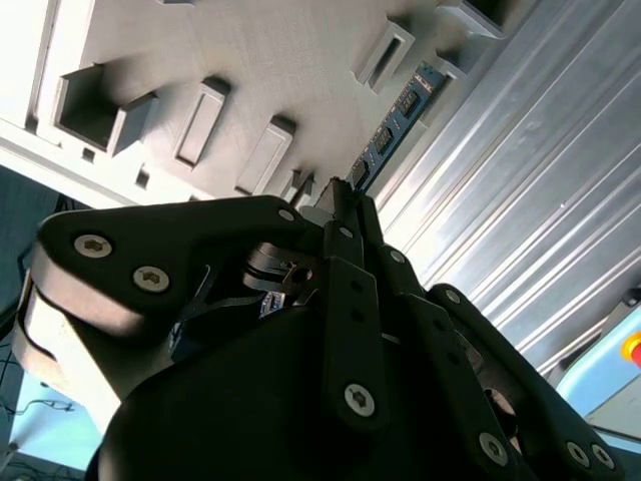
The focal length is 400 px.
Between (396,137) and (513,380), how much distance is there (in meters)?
0.094

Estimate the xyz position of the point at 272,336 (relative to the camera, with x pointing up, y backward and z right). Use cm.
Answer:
(-2.0, -8.0, -0.9)

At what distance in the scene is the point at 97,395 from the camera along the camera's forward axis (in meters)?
0.071

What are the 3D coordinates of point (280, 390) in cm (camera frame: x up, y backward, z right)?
(-2.7, -7.0, -0.7)

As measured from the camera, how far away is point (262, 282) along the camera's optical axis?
0.113 m

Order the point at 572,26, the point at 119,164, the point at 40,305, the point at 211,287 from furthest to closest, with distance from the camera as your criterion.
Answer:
the point at 119,164 → the point at 572,26 → the point at 211,287 → the point at 40,305

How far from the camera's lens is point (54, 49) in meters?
0.245

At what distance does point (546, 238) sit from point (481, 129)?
0.108 metres

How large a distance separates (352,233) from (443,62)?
0.468ft

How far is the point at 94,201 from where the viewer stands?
0.301 metres

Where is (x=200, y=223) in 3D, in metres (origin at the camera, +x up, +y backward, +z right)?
(0.003, -0.096, -0.029)

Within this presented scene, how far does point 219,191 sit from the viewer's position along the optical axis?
28.6 centimetres

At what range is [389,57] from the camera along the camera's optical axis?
21.5 cm

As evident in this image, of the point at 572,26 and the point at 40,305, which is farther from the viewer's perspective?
the point at 572,26

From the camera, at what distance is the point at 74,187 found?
11.61 inches

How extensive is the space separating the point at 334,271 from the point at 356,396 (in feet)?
0.112

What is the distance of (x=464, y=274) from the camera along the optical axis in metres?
0.323

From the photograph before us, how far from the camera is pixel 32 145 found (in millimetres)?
280

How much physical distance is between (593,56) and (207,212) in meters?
0.256

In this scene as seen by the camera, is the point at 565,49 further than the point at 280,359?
Yes

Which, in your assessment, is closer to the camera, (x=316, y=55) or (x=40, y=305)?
(x=40, y=305)

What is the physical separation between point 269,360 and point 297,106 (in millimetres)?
208

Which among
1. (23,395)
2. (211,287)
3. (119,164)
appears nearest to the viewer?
(211,287)
